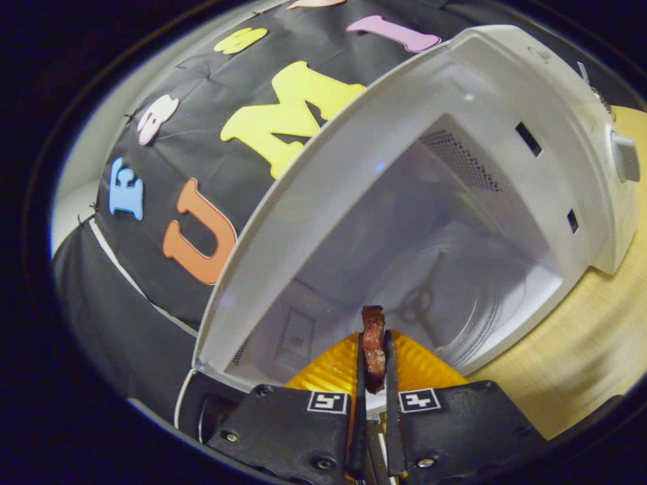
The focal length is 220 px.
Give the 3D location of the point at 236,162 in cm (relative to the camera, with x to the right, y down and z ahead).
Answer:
(-25.7, -25.4, 54.3)

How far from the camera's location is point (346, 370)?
0.086m

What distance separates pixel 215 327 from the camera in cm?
11.4

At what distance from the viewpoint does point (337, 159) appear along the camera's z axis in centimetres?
7.3

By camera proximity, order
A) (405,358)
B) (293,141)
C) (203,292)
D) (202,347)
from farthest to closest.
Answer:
(203,292) → (293,141) → (202,347) → (405,358)

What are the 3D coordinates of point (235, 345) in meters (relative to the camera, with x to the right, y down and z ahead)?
(-0.063, 0.076, 0.121)

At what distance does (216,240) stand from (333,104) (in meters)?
0.528

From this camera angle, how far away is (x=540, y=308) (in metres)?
0.104

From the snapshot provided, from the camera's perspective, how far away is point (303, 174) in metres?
0.076

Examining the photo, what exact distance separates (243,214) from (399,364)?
559 mm

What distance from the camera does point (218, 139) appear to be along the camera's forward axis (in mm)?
532

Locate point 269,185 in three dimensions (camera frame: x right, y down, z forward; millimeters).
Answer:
(-148, -170, 548)

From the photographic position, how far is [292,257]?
0.091m

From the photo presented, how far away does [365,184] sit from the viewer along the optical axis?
0.252 ft

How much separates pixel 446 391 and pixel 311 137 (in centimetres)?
59.0

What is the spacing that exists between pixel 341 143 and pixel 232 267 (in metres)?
0.076

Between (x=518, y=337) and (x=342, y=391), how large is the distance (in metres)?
0.187

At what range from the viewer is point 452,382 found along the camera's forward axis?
0.061 meters

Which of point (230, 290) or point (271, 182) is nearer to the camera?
point (230, 290)

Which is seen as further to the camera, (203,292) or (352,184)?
(203,292)

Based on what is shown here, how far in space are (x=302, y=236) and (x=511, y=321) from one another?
19.3 cm

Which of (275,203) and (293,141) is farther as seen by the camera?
(293,141)

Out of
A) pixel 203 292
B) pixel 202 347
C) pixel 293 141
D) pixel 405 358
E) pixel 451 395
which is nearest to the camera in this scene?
pixel 451 395
